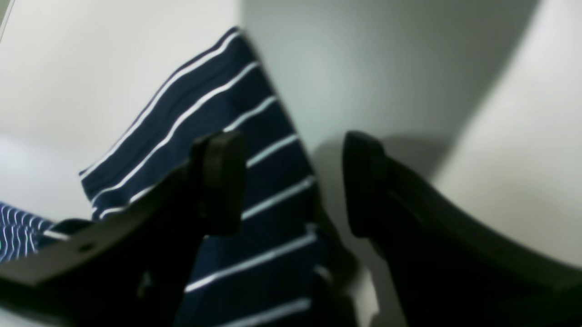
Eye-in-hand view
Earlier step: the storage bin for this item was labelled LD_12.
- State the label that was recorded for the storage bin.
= LD_12
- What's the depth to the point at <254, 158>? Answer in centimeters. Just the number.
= 14.8
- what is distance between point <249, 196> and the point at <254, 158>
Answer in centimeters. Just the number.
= 2.3
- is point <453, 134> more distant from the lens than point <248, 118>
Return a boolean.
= false
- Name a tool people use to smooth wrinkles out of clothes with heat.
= A clothes iron
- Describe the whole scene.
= A piece of dark navy fabric with thin white stripes lies on a pale, smooth surface. Two black gripper fingers appear out of focus in the foreground, and a soft shadow falls across the surface on the right. Another bit of striped fabric shows at the left edge.
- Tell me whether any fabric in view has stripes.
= Yes, there is fabric with stripes in view.
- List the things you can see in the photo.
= I can see dark blue striped fabric, a pale surface beneath it, and two blurry black gripper fingers.
